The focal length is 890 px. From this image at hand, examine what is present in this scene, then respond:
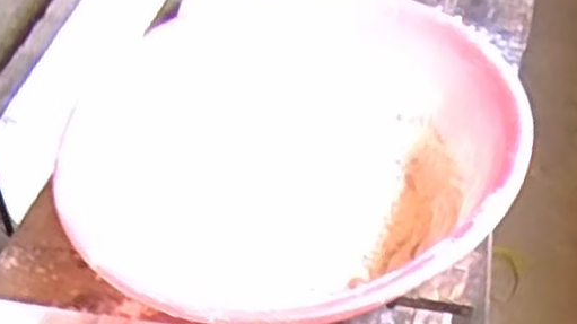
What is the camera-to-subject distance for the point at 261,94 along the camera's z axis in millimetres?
1014

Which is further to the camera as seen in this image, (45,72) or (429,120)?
(45,72)

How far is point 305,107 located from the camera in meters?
0.99

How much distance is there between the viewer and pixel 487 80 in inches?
32.97

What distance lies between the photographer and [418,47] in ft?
3.08

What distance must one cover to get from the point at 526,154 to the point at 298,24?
35.3 cm

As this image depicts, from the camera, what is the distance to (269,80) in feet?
3.31

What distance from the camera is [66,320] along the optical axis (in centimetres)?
82.0

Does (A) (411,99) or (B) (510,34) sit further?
(B) (510,34)

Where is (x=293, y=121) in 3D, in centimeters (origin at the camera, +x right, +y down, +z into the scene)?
(0.6, -4.5, 100.1)

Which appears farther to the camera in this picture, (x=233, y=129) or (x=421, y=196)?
(x=233, y=129)

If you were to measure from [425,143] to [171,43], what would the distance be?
0.31 meters

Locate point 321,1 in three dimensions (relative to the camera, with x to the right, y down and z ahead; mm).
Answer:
(36, -173, 978)

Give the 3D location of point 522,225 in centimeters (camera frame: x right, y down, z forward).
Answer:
(49.6, 13.3, 185.7)

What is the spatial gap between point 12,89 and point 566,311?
143.0 cm

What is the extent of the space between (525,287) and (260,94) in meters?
0.97

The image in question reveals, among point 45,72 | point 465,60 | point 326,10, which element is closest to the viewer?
point 465,60

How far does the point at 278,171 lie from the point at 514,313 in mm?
914

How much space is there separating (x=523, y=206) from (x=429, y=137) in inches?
40.42

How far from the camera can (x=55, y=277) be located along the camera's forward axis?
0.88 metres

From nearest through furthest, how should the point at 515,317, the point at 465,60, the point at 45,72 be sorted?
1. the point at 465,60
2. the point at 515,317
3. the point at 45,72

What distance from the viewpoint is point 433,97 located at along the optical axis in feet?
3.05

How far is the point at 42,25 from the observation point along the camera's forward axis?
2.37 m
